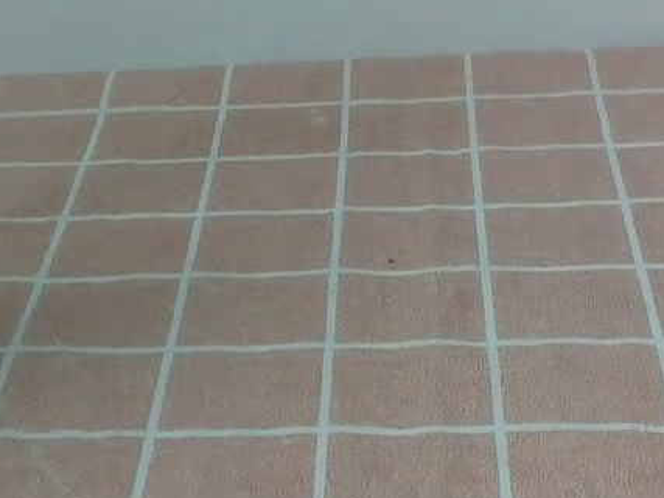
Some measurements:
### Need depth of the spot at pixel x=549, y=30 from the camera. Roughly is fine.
0.60 m or so.

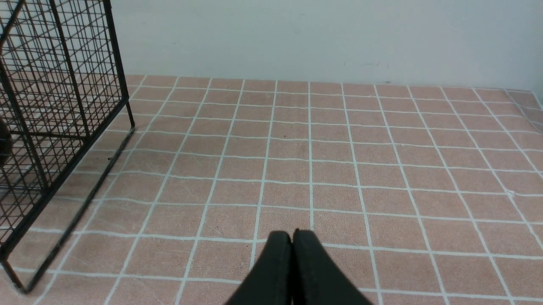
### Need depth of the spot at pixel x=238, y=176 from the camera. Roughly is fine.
0.40 m or so.

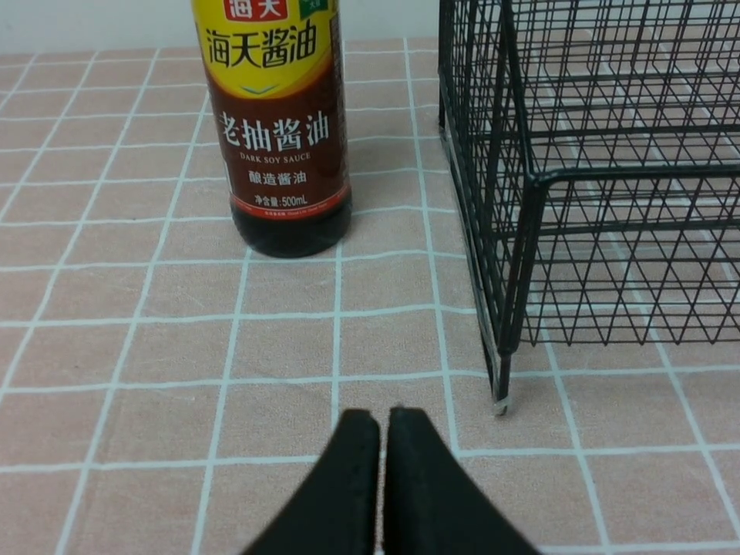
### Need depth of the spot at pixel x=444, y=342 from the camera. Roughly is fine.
0.32 m or so.

